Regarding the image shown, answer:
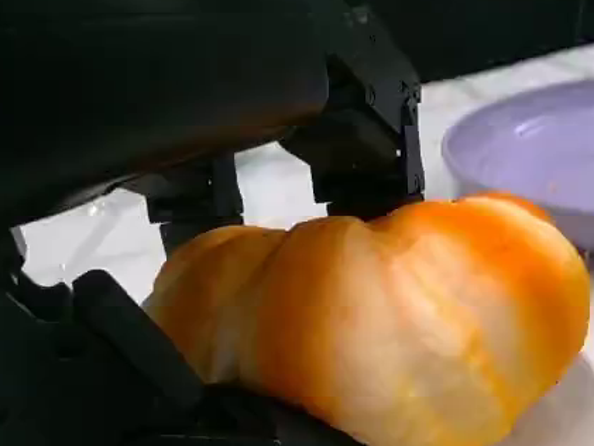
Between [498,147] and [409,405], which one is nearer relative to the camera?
[409,405]

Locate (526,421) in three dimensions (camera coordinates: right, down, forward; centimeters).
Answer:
(5.9, 5.1, 13.5)

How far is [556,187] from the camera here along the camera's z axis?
24.3 cm

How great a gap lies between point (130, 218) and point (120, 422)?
0.28 metres

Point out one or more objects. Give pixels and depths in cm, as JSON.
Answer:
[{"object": "bread", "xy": [388, 333], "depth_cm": 9.7}]

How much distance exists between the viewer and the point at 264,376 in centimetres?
9.8

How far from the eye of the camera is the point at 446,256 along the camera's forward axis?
106 millimetres

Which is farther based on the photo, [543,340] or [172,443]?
[543,340]

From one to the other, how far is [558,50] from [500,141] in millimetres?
602

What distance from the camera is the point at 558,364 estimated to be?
0.11 metres

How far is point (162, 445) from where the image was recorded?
8.0 cm

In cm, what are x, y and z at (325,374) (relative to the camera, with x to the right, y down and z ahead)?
(0.5, 2.7, 9.5)

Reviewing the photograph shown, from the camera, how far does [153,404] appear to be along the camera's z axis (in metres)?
0.08

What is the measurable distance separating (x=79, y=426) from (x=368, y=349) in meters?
0.05

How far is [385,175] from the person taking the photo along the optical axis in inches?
5.50

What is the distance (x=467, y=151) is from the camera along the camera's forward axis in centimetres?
26.6

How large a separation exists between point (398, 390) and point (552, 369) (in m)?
0.04

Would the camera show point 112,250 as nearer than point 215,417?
No
